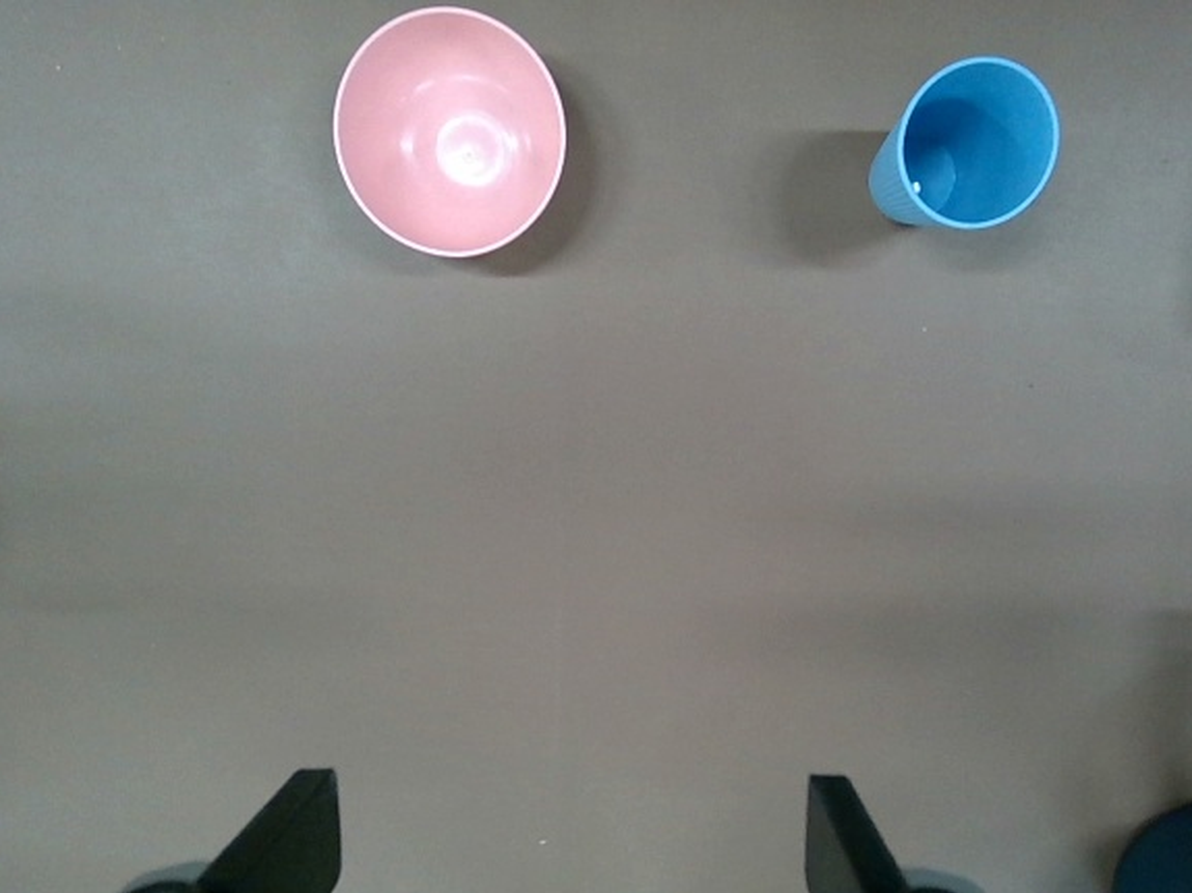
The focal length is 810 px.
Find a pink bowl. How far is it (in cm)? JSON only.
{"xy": [450, 139], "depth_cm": 49.9}
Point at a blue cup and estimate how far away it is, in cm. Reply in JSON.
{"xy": [967, 160], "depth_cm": 49.1}
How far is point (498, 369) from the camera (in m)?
0.542
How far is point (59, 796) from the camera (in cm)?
62.3
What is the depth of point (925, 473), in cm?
55.2
